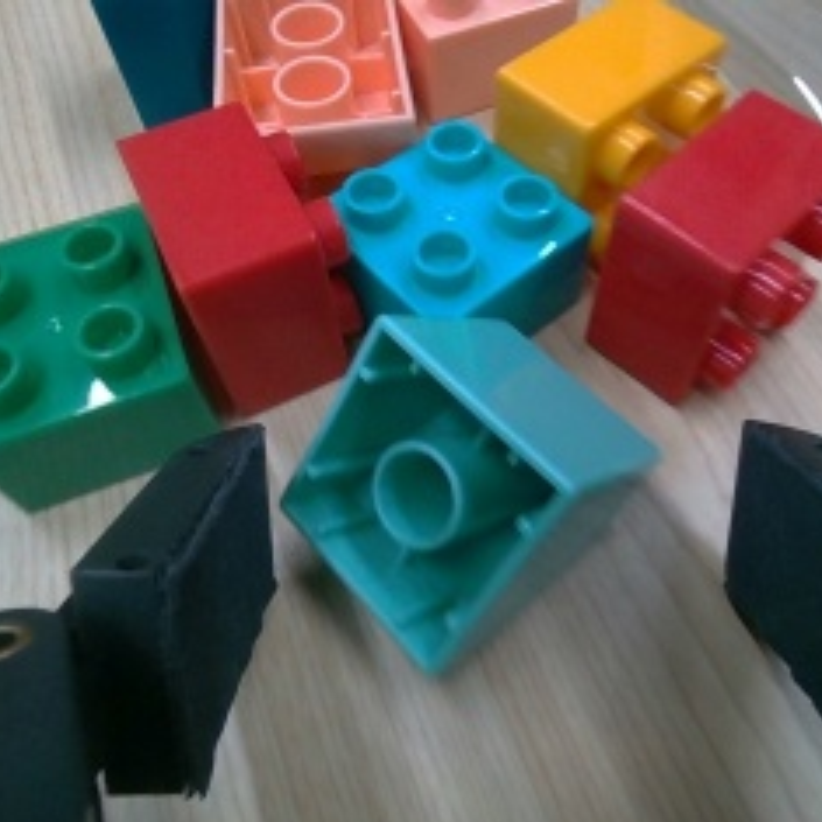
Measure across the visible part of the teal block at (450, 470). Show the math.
Physical span ≈ 3.9 cm
Opposite edges: (350, 587), (546, 359)
Apparent span = √((546 − 350)² + (587 − 359)²) = 301 px
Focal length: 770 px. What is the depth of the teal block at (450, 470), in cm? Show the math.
Distance = focal length × physical span / apparent span = 770 × 3.9 / 301 = 10.0 cm
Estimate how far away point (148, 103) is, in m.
0.144
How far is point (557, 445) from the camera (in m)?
0.086
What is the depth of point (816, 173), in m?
0.100
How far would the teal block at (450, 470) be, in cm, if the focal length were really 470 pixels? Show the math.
Distance = focal length × physical span / apparent span = 470 × 3.9 / 301 = 6.1 cm
